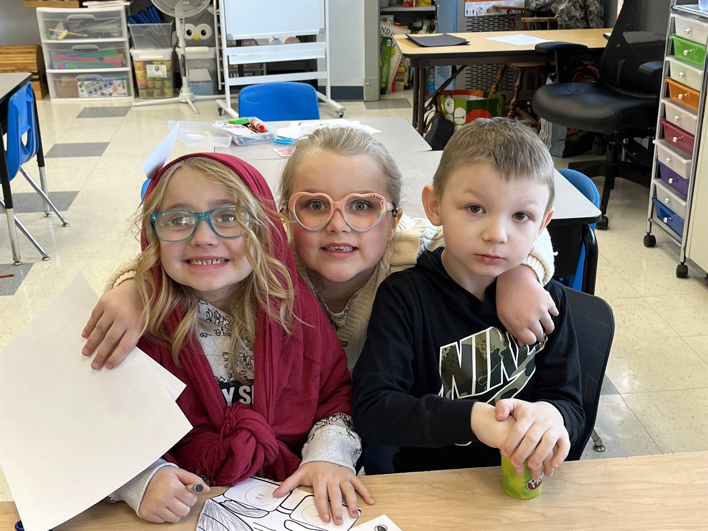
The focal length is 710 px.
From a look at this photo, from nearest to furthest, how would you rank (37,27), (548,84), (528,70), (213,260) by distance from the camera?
(213,260), (548,84), (528,70), (37,27)

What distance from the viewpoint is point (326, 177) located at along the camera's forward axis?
1112 millimetres

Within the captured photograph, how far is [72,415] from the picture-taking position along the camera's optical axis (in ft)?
2.89

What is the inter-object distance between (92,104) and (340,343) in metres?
5.49

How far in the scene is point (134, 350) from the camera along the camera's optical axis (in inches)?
36.7

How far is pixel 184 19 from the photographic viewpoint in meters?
6.00

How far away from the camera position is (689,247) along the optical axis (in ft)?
9.62

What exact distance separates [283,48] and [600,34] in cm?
232

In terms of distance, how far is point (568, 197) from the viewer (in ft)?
6.09

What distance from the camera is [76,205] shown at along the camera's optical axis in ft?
12.8

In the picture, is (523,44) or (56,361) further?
(523,44)

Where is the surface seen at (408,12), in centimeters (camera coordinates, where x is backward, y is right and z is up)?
(-631, 49, 226)

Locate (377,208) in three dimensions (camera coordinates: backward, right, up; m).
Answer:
(-1.12, 0.04, 0.09)

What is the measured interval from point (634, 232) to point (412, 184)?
186 centimetres

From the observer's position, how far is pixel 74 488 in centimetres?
84

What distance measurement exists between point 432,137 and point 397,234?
320 cm

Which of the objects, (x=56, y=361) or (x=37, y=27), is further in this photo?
(x=37, y=27)

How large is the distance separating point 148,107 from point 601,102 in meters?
3.85

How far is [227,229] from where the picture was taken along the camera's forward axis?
39.3 inches

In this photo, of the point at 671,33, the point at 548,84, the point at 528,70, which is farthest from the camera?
the point at 528,70

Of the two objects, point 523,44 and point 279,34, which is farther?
point 279,34

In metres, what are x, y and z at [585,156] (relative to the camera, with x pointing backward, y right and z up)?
(-4.58, 1.50, 0.71)

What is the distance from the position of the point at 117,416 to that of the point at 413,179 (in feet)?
4.52
